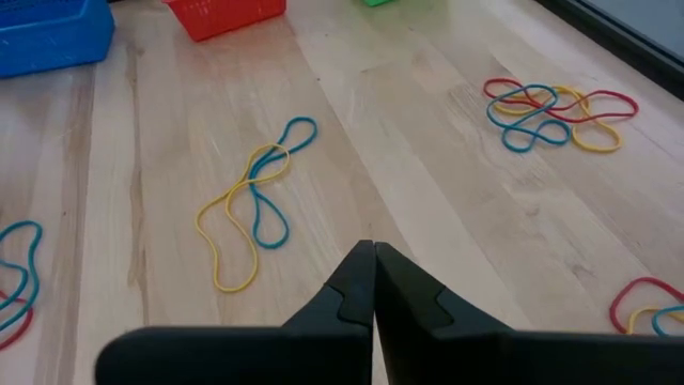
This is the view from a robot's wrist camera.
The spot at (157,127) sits 13.5 in from the camera.
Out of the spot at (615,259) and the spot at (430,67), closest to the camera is the spot at (615,259).
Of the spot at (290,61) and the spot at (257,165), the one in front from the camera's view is the spot at (257,165).
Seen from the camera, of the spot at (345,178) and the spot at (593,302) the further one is the spot at (345,178).
